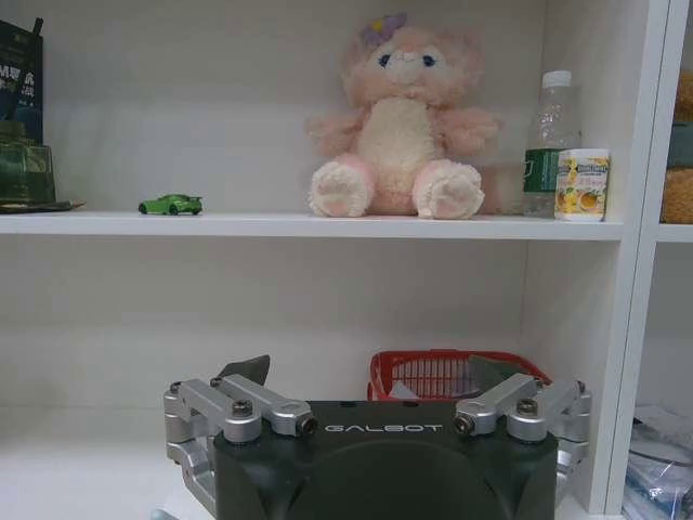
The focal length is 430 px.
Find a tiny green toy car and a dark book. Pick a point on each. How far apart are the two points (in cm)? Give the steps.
Tiny green toy car: at (169, 205), depth: about 49.9 cm
Dark book: at (17, 53), depth: about 60.3 cm
Difference across the image: about 34.9 cm
Depth difference = 60.3 - 49.9 = 10.4 cm
Total distance = sqrt(difference across the image^2 + depth difference^2) = sqrt(34.9^2 + 10.4^2) = 36.4 cm
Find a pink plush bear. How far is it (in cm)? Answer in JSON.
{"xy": [405, 75], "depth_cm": 53.4}
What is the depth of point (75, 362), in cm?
72.5
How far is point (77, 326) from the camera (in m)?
0.714
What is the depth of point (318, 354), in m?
0.719
